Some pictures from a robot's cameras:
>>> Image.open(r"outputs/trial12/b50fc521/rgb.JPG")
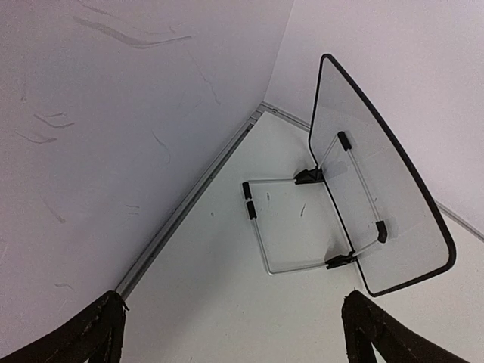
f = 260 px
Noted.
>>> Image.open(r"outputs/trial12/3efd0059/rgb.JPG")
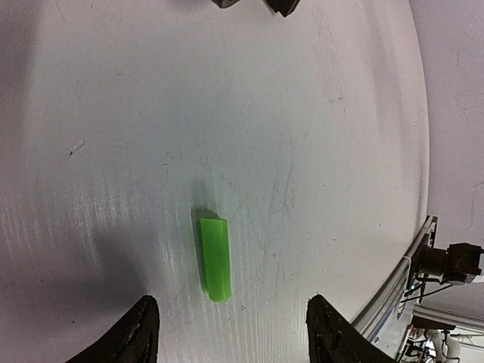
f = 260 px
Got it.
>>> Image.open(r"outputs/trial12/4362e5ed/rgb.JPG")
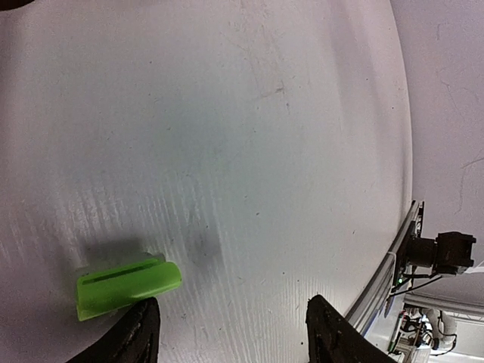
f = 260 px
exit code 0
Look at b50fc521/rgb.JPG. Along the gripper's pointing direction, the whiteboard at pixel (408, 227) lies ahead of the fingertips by 0.111 m.
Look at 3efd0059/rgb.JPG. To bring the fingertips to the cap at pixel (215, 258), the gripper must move 0.009 m to the left, 0.008 m up and 0.021 m forward.
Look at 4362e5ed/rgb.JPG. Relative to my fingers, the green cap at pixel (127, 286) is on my left.
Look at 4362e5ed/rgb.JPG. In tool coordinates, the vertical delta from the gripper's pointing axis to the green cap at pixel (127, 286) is 0.019 m up.
